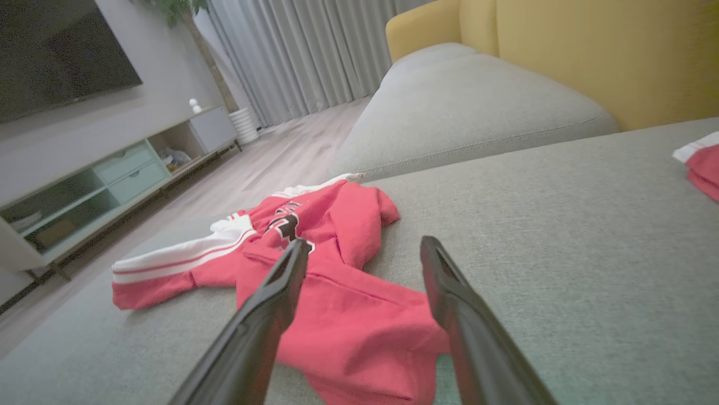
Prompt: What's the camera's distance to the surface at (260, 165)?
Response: approx. 225.8 cm

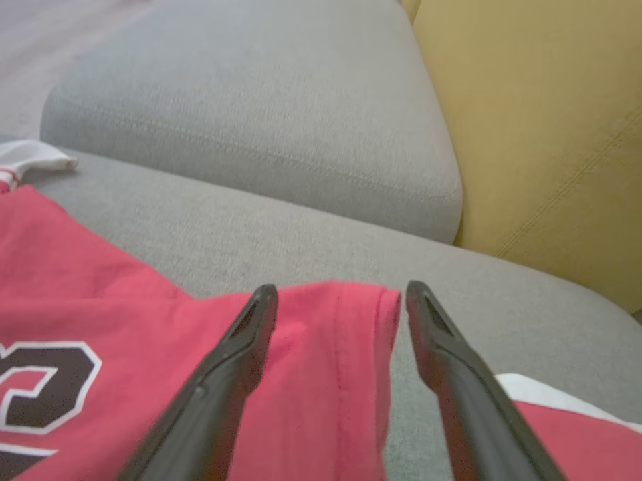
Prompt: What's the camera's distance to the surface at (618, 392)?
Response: approx. 22.3 cm

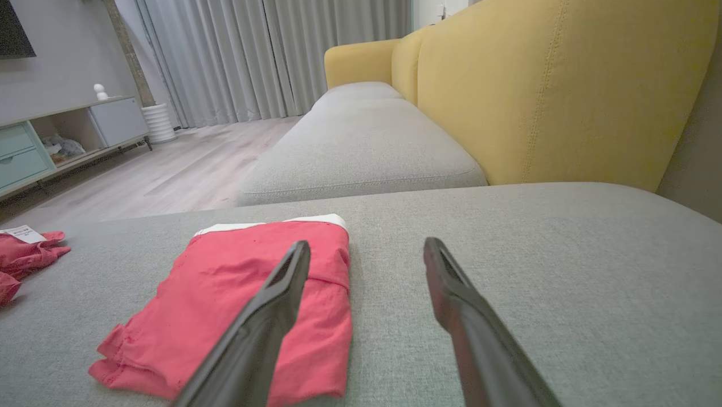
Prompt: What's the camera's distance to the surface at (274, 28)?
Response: approx. 326.5 cm

